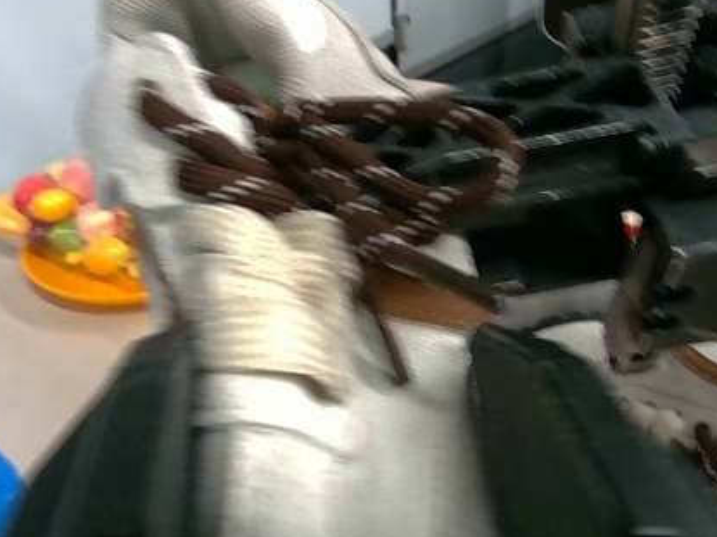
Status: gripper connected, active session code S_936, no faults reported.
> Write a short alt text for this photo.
A close-up of a white shoe with speckled brown laces between dark gripper fingers, with a plate of colourful fruit behind it.
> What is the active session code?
S_936
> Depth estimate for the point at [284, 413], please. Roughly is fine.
9 cm
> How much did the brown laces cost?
The photo doesn't show a price, so I can't tell what the laces cost.
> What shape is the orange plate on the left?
Round
